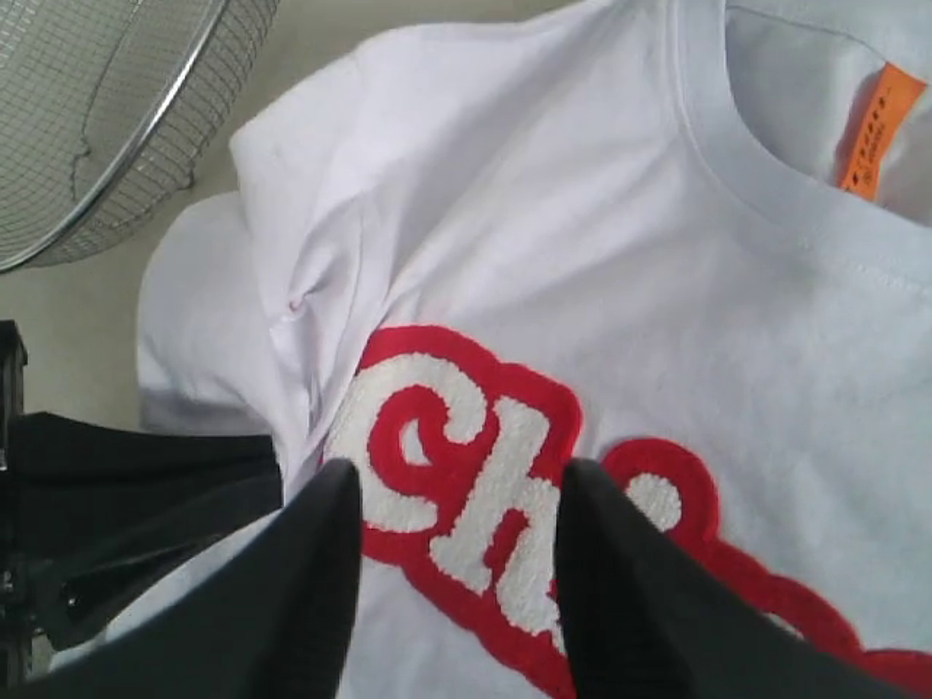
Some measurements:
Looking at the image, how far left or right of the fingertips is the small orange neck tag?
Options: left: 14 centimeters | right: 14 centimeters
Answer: right: 14 centimeters
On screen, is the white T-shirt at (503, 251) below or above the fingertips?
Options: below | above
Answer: above
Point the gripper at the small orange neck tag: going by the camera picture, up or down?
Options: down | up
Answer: up
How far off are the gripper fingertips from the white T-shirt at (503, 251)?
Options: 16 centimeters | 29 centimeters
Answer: 16 centimeters
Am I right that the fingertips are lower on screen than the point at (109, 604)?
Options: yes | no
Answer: no
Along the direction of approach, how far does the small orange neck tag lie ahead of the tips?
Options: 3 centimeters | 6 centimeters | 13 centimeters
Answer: 13 centimeters
